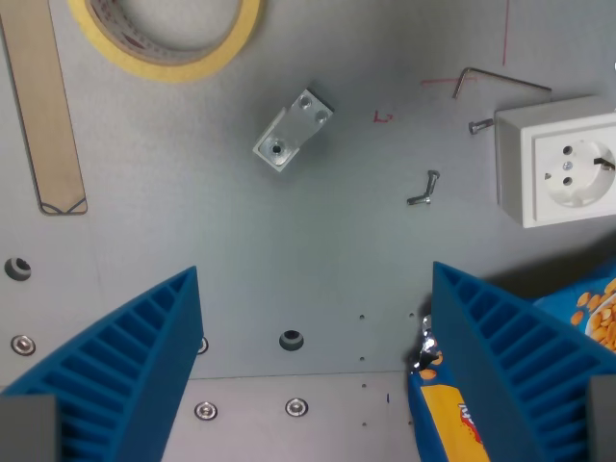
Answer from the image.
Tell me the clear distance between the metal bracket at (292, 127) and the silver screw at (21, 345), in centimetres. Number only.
22.6
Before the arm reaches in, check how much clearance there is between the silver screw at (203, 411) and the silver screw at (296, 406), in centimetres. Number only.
5.3
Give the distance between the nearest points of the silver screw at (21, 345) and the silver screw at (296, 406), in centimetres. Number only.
19.0
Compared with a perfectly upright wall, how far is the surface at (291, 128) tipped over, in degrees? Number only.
72
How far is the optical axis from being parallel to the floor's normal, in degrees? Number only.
22
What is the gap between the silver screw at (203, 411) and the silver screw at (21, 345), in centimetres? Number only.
12.5
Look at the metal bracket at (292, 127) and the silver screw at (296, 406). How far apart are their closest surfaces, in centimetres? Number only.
18.7
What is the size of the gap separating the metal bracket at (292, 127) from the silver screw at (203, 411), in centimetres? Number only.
20.0
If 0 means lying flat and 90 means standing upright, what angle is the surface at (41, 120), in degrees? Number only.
2
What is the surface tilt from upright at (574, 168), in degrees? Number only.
86
